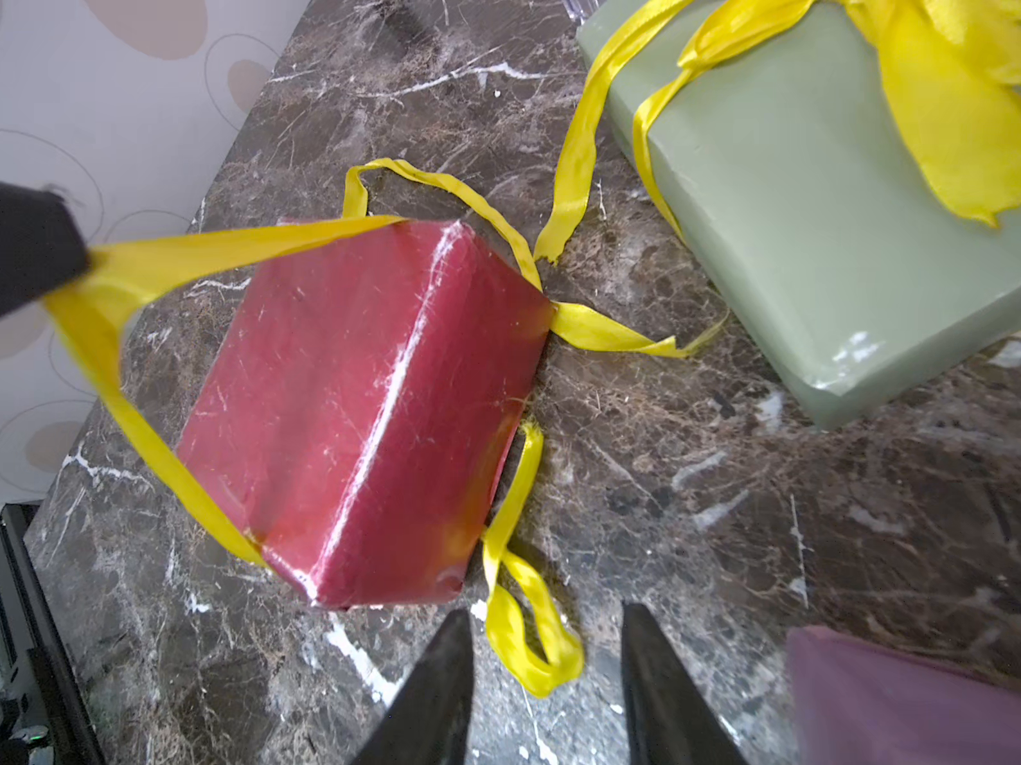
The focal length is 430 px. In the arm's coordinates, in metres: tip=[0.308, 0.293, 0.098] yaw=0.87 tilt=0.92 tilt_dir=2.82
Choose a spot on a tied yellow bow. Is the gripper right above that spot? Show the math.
Tied yellow bow: pixel (991, 151)
Going straight down, the gripper lands at: (644, 600)
Offset right in the image ~ 0.105 m
Offset up in the image ~ 0.095 m
Image right, in the arm's axes = (cos(yaw), sin(yaw)) = (cos(0.87), sin(0.87)) = (0.645, 0.764)
Image up, in the arm's axes = (-sin(yaw), cos(yaw)) = (-0.764, 0.645)
Move = offset right * image right + offset up * image up = 0.105 * (0.645, 0.764) + 0.095 * (-0.764, 0.645) = (-0.005, 0.141) m
Goal = tip + move = (0.308, 0.293) + (-0.005, 0.141) = (0.303, 0.434) m
Length of the move = sqrt((-0.005)**2 + 0.141**2) = 0.141 m
Lined up (within 0.02 m)? 0.141 >= 0.02, so no
